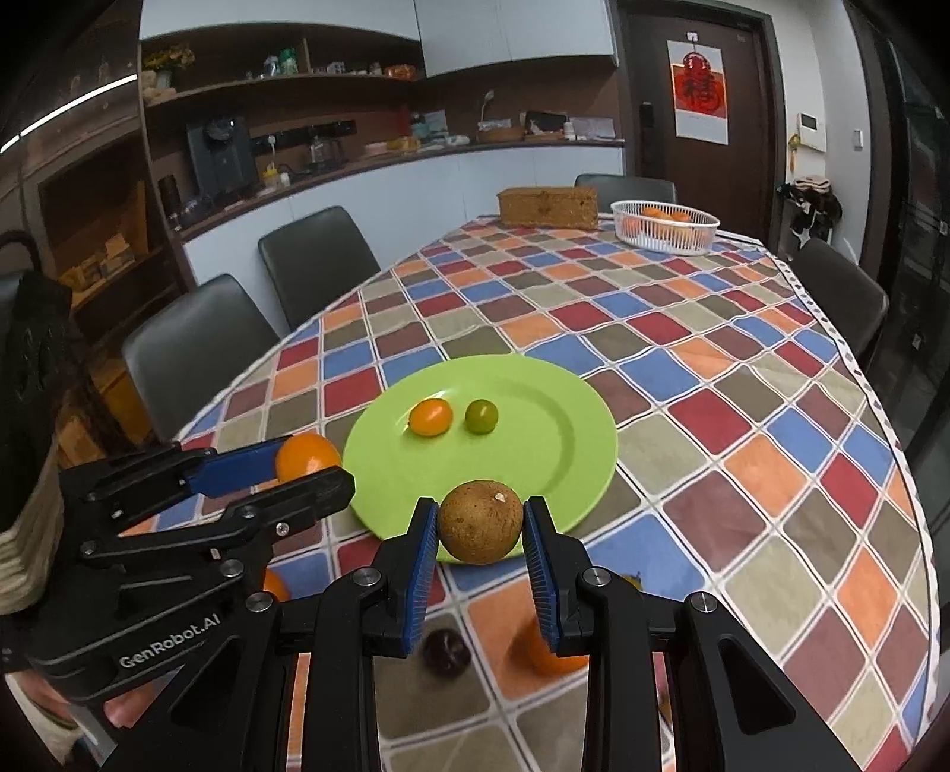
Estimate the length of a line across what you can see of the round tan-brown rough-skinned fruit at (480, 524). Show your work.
Real size ≈ 2.7 cm
Edge pixels: (480, 480), (480, 564)
Size in pixels = 564 - 480 = 84 px
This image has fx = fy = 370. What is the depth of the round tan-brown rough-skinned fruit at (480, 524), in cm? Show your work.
Depth = focal length * real size / size in pixels = 370 * 2.7 / 84 = 11.9 cm
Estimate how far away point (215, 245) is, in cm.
73.2
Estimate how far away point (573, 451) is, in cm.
27.2
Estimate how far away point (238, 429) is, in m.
0.369
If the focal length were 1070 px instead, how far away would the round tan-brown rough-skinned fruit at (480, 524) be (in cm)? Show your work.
Depth = focal length * real size / size in pixels = 1070 * 2.7 / 84 = 34.4 cm
